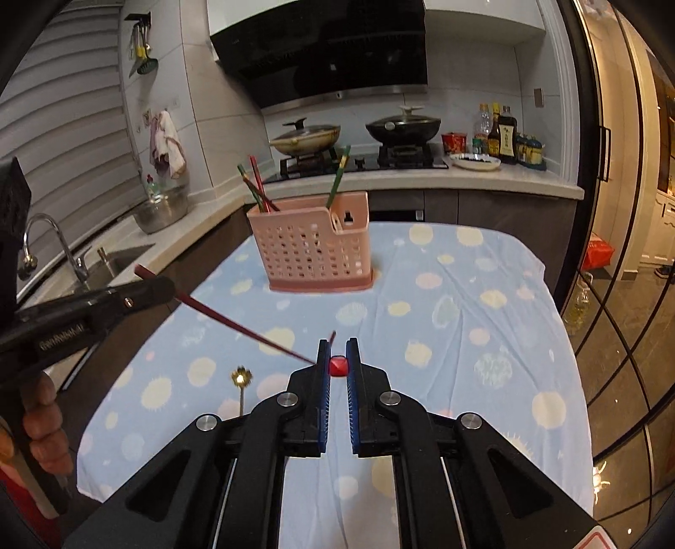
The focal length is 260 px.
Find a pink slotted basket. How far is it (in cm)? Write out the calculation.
Position in the image: (303, 254)
Endpoints: (306, 196), (314, 292)
Apparent span = sqrt((314 - 306)^2 + (292 - 196)^2) = 96 px
Actual span ≈ 16.1 cm
Depth = focal length * actual span / apparent span = 260 * 16.1 / 96 = 43.6 cm
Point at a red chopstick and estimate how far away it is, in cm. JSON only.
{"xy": [254, 164], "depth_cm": 40.8}
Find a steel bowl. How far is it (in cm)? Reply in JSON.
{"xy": [163, 210], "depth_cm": 76.8}
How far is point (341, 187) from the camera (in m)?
0.84
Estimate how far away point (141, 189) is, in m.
0.98
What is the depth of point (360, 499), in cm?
17.6
